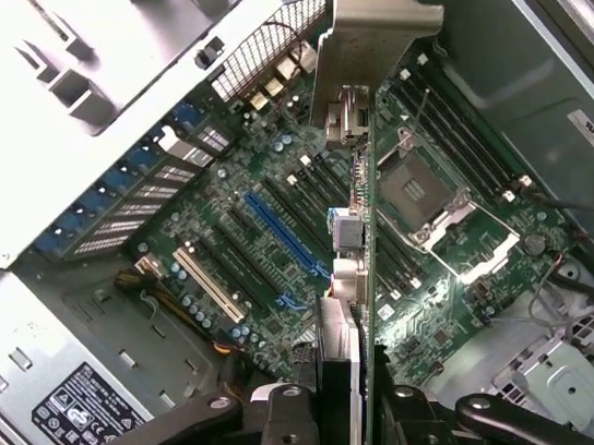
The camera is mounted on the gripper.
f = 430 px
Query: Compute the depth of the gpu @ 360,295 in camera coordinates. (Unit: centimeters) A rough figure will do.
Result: about 14 cm
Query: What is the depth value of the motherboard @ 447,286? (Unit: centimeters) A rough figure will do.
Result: about 40 cm
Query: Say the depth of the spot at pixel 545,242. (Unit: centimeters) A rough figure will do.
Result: about 39 cm
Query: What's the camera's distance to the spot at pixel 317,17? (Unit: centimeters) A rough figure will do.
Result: about 35 cm
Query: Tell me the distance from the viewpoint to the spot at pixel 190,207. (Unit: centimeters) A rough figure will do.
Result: about 40 cm
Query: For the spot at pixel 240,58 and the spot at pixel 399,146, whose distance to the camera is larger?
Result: the spot at pixel 399,146
